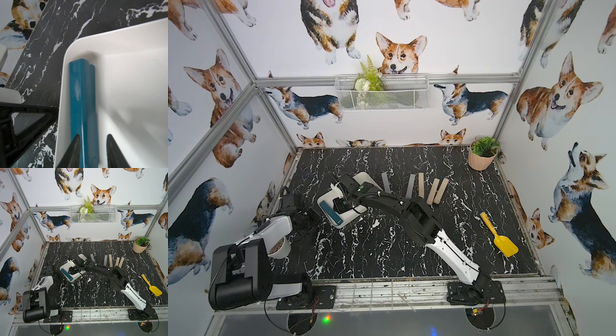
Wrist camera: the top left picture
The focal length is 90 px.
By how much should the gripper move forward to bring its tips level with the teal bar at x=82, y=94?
~3.8 centimetres.
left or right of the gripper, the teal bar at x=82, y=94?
Left.
